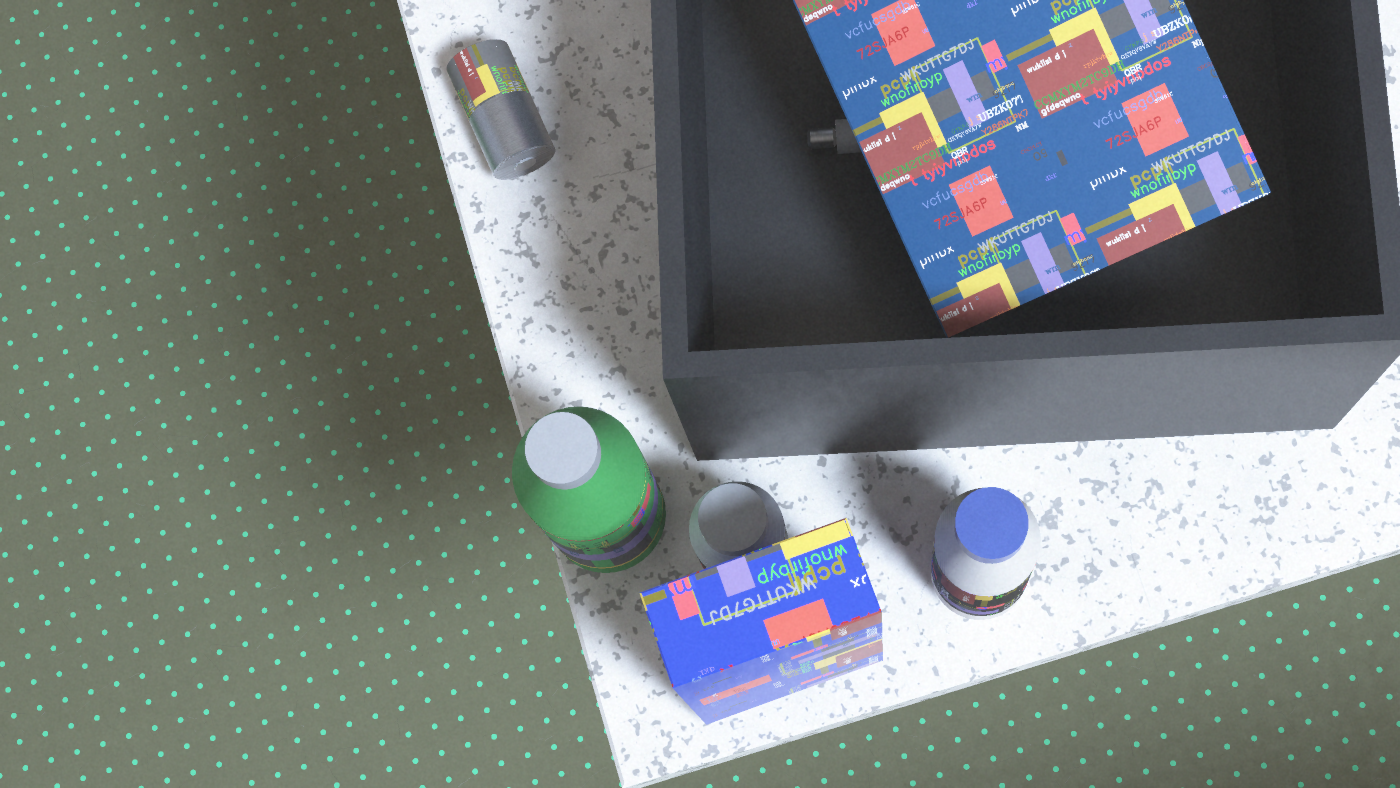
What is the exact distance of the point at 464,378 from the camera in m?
1.867

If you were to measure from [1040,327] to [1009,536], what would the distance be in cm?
18.3

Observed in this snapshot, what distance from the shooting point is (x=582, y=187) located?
1.132m

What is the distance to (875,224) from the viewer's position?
1.112 m

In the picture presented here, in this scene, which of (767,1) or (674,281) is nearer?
(674,281)

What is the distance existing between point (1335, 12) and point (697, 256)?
11.53 inches

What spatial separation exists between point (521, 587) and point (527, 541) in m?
0.037

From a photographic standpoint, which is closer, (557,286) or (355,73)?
(557,286)

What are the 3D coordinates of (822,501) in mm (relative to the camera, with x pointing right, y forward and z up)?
(58, 1087, -51)

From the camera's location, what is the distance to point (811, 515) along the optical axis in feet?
3.562

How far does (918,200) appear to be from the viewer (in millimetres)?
1004

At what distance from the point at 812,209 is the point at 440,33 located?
8.31 inches

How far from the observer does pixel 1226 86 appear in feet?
3.654

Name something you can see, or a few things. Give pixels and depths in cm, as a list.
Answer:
- bottle (734,522): 99.4 cm
- battery (500,109): 110.9 cm

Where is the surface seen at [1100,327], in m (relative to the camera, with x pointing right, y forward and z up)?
(0.191, 1.092, 0.032)

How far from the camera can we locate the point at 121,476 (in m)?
1.872

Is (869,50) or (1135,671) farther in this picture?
(1135,671)

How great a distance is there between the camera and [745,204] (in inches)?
44.09
